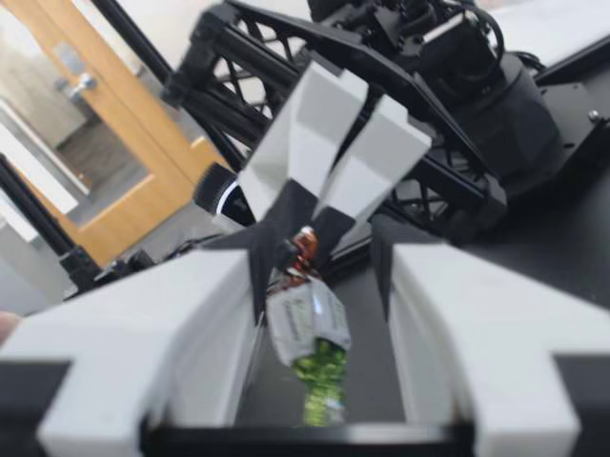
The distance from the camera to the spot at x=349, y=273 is 69 centimeters.
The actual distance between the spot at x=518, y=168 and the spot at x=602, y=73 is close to 21 centimeters.
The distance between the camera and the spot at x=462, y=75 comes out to 61 centimeters.
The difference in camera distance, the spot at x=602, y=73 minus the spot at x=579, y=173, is 13 centimeters.
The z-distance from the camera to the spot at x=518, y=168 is 61 centimeters.
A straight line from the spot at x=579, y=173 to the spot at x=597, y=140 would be 4 centimeters long.
